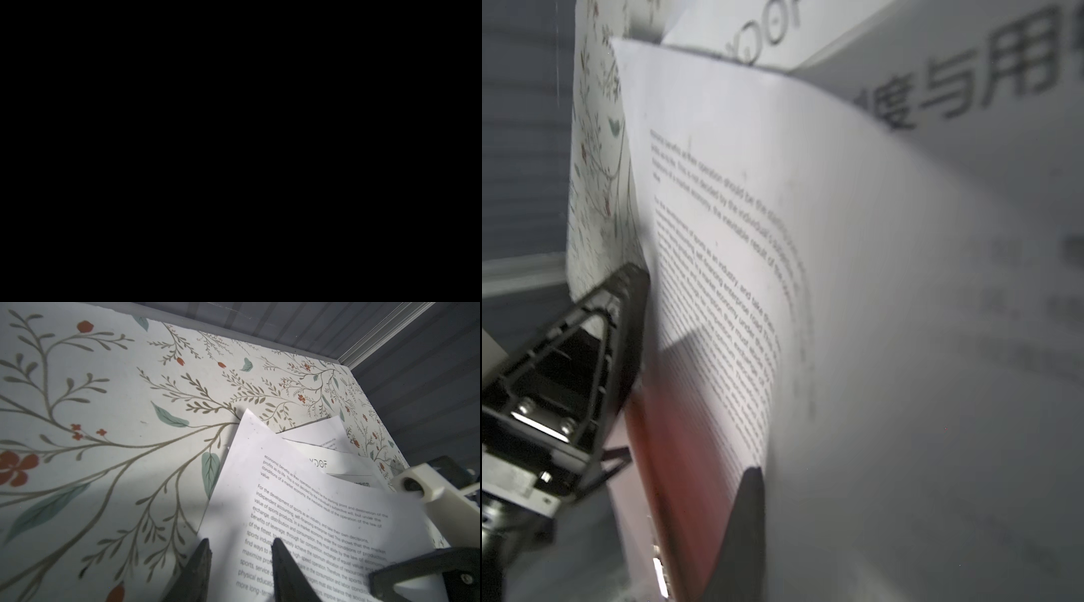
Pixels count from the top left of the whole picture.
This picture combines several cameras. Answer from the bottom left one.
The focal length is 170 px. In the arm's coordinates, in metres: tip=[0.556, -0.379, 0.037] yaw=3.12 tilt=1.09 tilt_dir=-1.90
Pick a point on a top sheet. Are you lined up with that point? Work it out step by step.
Top sheet: pixel (324, 509)
Spot straight below the gripper: (226, 550)
Error right in the image ≈ 0.106 m
Error up in the image ≈ 0.035 m
Image right, in the arm's axes = (cos(yaw), sin(yaw)) = (cos(3.12), sin(3.12)) = (-1.000, 0.022)
Image up, in the arm's axes = (-sin(yaw), cos(yaw)) = (-0.022, -1.000)
Move = error right · image right + error up · image up = 0.106 · (-1.000, 0.022) + 0.035 · (-0.022, -1.000) = (-0.107, -0.033) m
New position = tip + move = (0.556, -0.379) + (-0.107, -0.033) = (0.449, -0.412) m
Distance to move = √((-0.107)² + (-0.033)²) = 0.112 m
Lined up (within 0.02 m)? 0.112 ≥ 0.02, so no
